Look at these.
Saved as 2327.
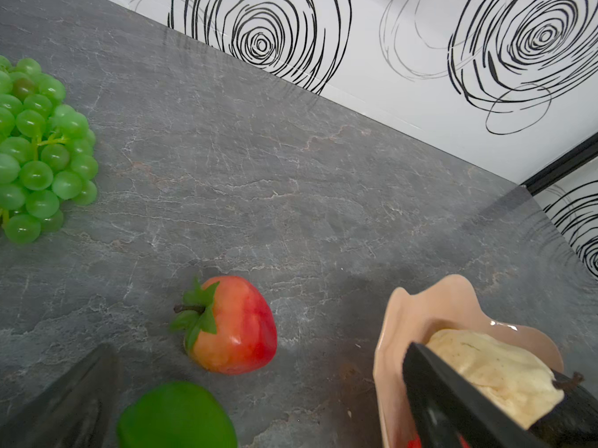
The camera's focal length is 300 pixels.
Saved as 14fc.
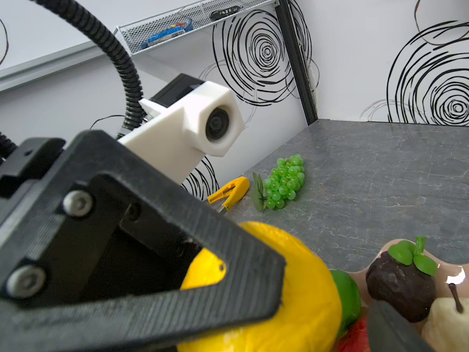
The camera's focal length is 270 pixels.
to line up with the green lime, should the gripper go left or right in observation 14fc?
Right
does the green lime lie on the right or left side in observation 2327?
Left
